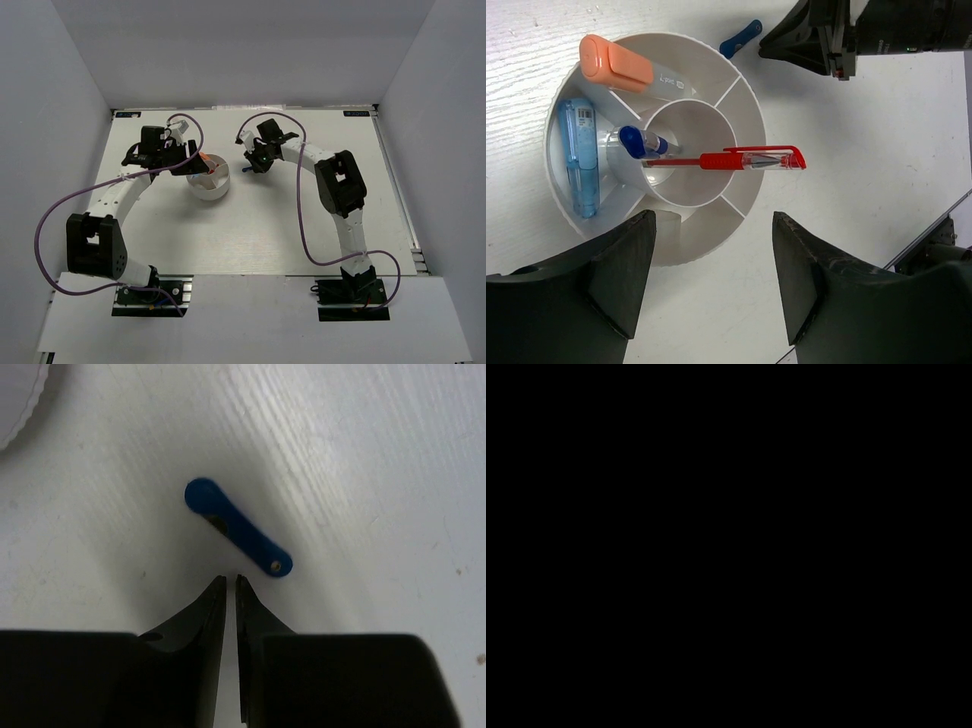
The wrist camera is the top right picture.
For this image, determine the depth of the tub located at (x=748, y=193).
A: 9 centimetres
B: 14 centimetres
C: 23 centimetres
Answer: C: 23 centimetres
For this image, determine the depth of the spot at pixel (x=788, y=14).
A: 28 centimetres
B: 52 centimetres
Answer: A: 28 centimetres
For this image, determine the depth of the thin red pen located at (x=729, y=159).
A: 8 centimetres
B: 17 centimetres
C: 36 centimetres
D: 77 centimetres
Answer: B: 17 centimetres
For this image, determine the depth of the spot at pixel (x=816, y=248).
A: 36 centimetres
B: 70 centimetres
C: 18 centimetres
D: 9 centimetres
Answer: D: 9 centimetres
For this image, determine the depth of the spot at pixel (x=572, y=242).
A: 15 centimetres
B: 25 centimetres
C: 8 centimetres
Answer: B: 25 centimetres
